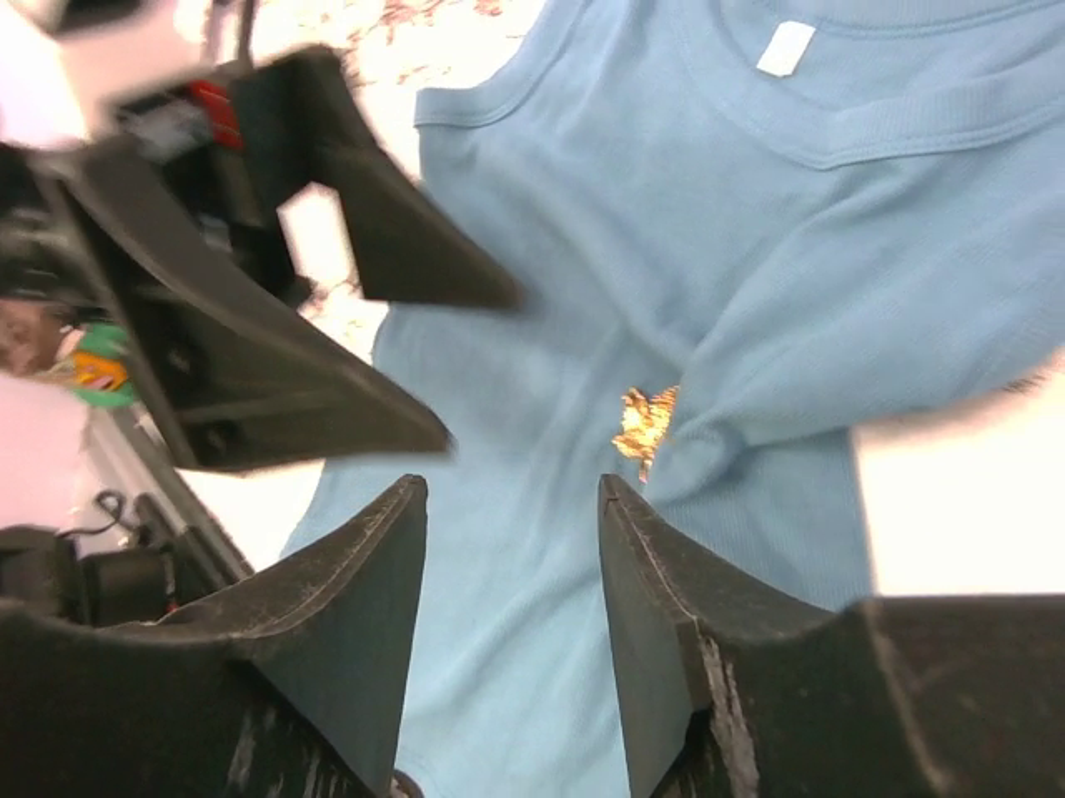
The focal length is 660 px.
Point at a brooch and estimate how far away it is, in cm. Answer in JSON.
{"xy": [648, 424], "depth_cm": 26.0}
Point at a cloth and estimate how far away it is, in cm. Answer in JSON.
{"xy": [549, 333], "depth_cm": 29.9}
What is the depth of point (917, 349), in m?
0.194
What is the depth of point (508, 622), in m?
0.309
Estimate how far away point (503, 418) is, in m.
0.316
